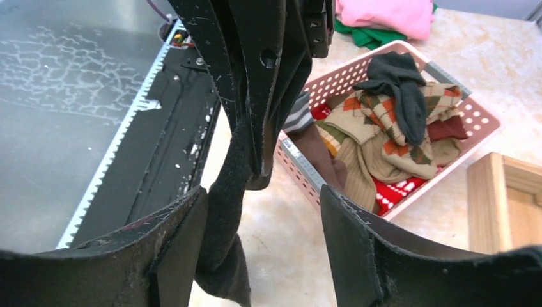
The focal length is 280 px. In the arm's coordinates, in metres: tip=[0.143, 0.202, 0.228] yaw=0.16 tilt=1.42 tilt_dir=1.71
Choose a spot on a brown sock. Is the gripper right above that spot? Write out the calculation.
Brown sock: pixel (307, 141)
Going straight down, the gripper lands at: (247, 266)
Offset right in the image: about 0.078 m
Offset up in the image: about 0.163 m
Image right, in the arm's axes = (cos(yaw), sin(yaw)) = (cos(0.16), sin(0.16)) = (0.987, 0.159)
Image up, in the arm's axes = (-sin(yaw), cos(yaw)) = (-0.159, 0.987)
Move = offset right * image right + offset up * image up = 0.078 * (0.987, 0.159) + 0.163 * (-0.159, 0.987) = (0.051, 0.173) m
Goal = tip + move = (0.143, 0.202) + (0.051, 0.173) = (0.194, 0.375) m
Length of the move = sqrt(0.051^2 + 0.173^2) = 0.180 m
Lined up (within 0.02 m)? 0.180 >= 0.02, so no
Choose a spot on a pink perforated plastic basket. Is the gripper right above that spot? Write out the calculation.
Pink perforated plastic basket: pixel (335, 82)
Going straight down, the gripper lands at: (247, 266)
Offset right in the image: about 0.125 m
Offset up in the image: about 0.261 m
Image right, in the arm's axes = (cos(yaw), sin(yaw)) = (cos(0.16), sin(0.16)) = (0.987, 0.159)
Image up, in the arm's axes = (-sin(yaw), cos(yaw)) = (-0.159, 0.987)
Move = offset right * image right + offset up * image up = 0.125 * (0.987, 0.159) + 0.261 * (-0.159, 0.987) = (0.082, 0.277) m
Goal = tip + move = (0.143, 0.202) + (0.082, 0.277) = (0.225, 0.479) m
Length of the move = sqrt(0.082^2 + 0.277^2) = 0.289 m
Lined up (within 0.02 m)? 0.289 >= 0.02, so no
